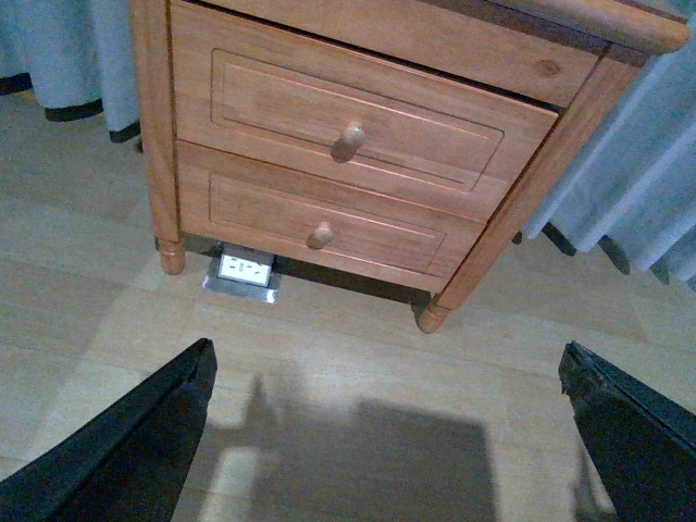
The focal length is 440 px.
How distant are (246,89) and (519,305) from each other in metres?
0.626

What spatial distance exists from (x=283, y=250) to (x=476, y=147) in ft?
0.930

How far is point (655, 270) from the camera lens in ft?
3.296

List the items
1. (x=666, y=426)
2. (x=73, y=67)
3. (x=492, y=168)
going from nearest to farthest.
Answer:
1. (x=666, y=426)
2. (x=492, y=168)
3. (x=73, y=67)

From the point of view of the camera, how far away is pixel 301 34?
0.378 m

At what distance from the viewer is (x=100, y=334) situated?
57.9cm

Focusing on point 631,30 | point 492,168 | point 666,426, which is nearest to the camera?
point 666,426

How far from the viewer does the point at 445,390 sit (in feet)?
2.160

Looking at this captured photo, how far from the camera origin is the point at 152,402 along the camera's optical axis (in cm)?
7.6

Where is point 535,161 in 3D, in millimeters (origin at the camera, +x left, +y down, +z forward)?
(-192, -108, 441)

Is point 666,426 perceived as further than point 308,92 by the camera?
No

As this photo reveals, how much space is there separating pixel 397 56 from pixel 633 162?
0.660m

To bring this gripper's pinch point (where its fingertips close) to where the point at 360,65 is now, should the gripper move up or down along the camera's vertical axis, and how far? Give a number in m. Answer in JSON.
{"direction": "up", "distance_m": 0.202}

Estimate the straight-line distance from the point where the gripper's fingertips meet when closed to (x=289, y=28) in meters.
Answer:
0.369

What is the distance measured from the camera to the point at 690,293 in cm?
98.4

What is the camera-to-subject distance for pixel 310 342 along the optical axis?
65.5 cm

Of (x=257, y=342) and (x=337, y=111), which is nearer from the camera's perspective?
(x=337, y=111)

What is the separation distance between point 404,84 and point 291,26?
0.110m

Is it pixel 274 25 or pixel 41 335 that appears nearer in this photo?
pixel 274 25

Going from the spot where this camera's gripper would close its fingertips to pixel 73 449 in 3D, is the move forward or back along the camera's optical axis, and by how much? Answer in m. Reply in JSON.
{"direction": "back", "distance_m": 0.036}

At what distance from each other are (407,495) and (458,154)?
42.1 cm

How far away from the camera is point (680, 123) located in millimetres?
718

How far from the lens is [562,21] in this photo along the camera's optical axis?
0.345m

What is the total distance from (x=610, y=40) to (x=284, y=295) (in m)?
0.523

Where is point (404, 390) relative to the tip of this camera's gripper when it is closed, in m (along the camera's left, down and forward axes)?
(-0.074, 0.161, 0.540)

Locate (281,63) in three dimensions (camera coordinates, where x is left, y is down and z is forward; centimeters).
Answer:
(6.1, -18.6, 39.5)

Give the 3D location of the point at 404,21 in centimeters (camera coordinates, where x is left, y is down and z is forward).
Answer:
(-4.7, -20.6, 36.0)
